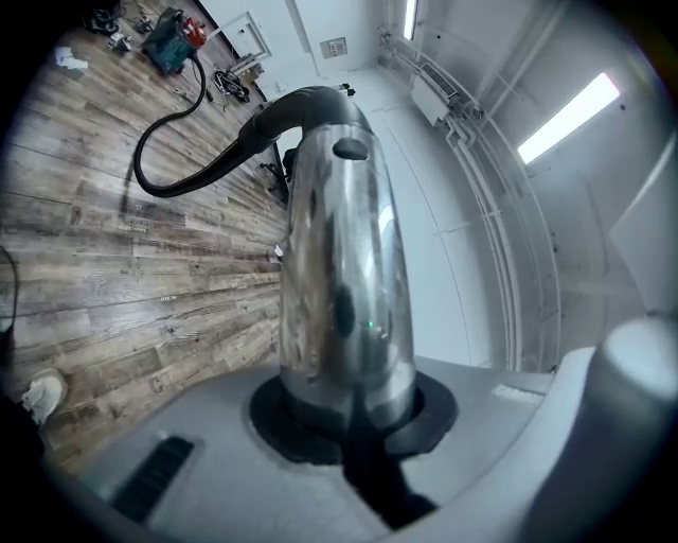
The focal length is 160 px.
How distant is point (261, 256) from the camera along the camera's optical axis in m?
1.45

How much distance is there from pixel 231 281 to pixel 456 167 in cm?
343.8

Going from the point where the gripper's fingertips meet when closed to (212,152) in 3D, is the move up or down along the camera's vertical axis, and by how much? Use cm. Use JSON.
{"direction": "up", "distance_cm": 108.5}

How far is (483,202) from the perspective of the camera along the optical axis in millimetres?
1659

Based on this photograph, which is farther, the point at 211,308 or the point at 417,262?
the point at 417,262

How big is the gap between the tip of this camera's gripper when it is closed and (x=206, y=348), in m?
0.97

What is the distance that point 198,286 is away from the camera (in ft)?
2.37

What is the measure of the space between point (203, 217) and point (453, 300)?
3.08 meters

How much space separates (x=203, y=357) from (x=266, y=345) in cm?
54.0

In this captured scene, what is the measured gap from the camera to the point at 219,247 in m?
0.96

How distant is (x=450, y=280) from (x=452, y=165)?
193.1 centimetres

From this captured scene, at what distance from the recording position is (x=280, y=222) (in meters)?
2.12

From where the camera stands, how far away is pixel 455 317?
2141 mm

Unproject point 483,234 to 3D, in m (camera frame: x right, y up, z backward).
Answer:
(2.283, 0.523, -2.065)

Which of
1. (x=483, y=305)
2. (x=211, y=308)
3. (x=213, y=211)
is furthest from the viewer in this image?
(x=483, y=305)

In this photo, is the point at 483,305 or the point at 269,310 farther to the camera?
the point at 483,305

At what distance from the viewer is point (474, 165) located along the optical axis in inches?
61.47

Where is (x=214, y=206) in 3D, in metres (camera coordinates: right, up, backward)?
(-0.970, 0.463, -0.981)

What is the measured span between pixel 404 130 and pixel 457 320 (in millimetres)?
3356

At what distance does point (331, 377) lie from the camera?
0.187 ft

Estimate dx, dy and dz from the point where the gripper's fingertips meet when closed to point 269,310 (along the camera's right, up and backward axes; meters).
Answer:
(-0.652, -0.328, -1.209)

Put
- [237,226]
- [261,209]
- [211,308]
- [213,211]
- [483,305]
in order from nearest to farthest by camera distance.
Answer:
[211,308] < [213,211] < [237,226] < [261,209] < [483,305]

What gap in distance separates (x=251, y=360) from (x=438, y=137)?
3954 millimetres

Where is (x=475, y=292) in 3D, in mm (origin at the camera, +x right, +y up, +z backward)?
(2102, -397, -2094)

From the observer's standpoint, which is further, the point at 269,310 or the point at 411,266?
the point at 411,266

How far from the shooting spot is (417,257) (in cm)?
224.1

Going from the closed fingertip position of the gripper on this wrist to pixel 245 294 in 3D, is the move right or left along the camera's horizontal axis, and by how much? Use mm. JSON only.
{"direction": "left", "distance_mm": 741}
